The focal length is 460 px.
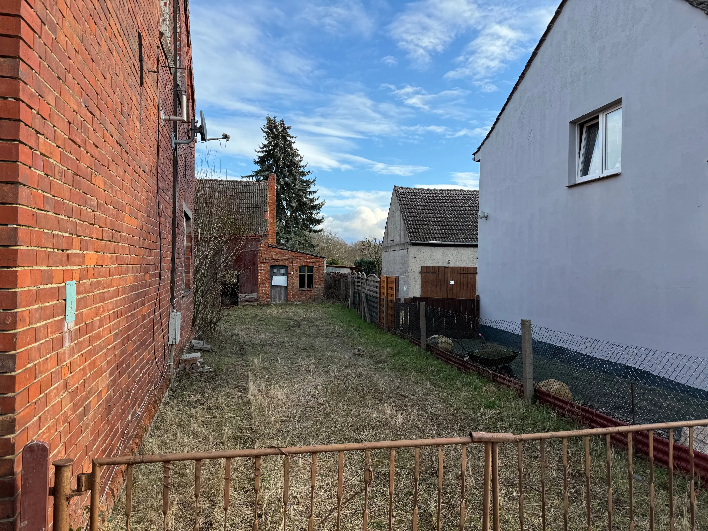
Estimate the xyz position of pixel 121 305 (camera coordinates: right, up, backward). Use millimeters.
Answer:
(-1769, -303, -3477)

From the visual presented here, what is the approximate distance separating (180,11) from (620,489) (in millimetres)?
8127

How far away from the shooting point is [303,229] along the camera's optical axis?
35.2m

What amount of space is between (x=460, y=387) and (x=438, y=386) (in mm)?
374

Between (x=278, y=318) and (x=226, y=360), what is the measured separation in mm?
7520

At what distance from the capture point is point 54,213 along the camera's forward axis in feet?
6.77

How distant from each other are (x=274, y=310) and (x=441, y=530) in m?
16.1

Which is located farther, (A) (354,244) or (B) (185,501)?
(A) (354,244)

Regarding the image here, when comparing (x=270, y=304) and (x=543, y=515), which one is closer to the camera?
(x=543, y=515)

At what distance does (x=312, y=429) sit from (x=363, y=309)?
1045cm

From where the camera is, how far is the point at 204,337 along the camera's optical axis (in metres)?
10.5

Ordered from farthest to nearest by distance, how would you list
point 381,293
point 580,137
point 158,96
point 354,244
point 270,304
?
point 354,244 > point 270,304 > point 381,293 > point 580,137 > point 158,96

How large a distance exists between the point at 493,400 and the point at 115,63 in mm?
5483

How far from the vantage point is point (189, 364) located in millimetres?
7629

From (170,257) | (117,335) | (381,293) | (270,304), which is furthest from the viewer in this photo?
(270,304)

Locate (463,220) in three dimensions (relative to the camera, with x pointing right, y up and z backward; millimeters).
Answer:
(4688, 1904, -19516)

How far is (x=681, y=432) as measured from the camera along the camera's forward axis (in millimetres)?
4414

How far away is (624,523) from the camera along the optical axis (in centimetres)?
328

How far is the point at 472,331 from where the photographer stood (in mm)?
10359

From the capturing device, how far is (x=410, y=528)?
3.24m

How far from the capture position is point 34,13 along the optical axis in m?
1.83

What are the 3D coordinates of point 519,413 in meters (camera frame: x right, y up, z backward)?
(1.98, -1.77, -5.46)

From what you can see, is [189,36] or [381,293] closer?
[189,36]
